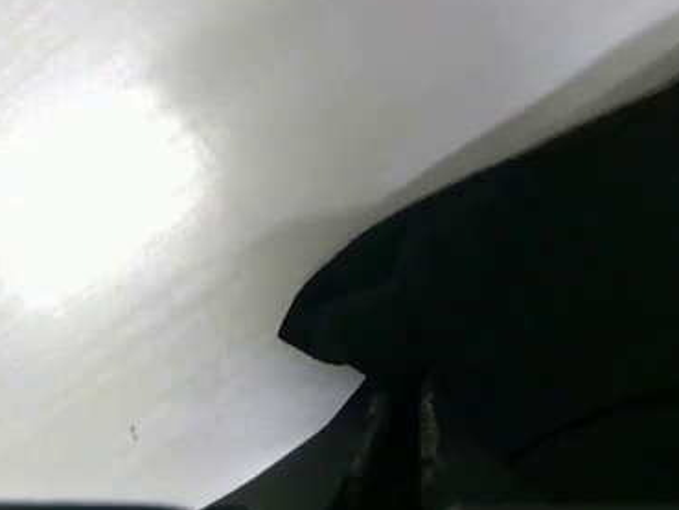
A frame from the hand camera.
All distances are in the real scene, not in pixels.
From point (483, 242) to point (551, 137) it is 24 mm.
Point (238, 439) and point (551, 137) differ in depth, and the closer of them is point (551, 137).
The straight-line distance between point (370, 170) and point (608, 374) is 68 mm.
Judging by eye, point (558, 10) is 128 mm from the camera.
Relative to the camera, point (370, 170) sits at a depth of 138 mm.
